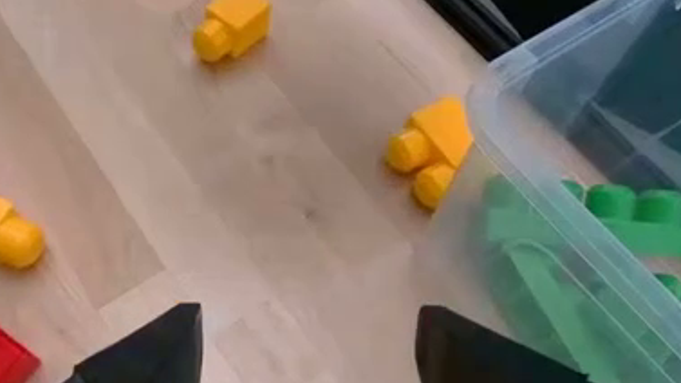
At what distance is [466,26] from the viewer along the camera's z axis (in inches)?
19.10

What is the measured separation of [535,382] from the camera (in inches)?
3.01

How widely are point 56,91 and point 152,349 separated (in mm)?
372

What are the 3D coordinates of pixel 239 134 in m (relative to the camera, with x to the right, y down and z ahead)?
(-0.071, -0.040, 0.405)

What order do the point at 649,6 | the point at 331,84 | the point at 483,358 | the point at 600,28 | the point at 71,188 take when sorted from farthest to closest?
1. the point at 331,84
2. the point at 71,188
3. the point at 649,6
4. the point at 600,28
5. the point at 483,358

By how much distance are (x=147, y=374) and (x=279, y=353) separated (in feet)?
0.899

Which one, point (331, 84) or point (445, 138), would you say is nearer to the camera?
point (445, 138)

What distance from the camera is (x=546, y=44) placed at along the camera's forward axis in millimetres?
284

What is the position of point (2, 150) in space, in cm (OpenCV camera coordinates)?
(-22.3, -2.8, 36.1)

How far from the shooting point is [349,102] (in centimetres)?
43.7

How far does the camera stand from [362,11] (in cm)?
48.7

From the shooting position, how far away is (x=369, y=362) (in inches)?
13.46

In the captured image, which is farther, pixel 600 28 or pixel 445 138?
pixel 445 138

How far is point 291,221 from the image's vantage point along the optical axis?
1.242 ft

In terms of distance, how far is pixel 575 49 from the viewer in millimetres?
297

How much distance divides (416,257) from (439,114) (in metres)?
0.100

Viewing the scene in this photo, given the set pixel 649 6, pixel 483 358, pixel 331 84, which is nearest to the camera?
pixel 483 358

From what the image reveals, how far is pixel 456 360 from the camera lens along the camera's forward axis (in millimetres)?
91

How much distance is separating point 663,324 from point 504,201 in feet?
0.279

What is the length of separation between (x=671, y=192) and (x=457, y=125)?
13.2 centimetres

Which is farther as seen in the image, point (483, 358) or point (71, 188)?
point (71, 188)

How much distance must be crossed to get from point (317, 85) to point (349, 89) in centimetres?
2.5

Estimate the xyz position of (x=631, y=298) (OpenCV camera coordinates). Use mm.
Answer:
(109, 41, 235)
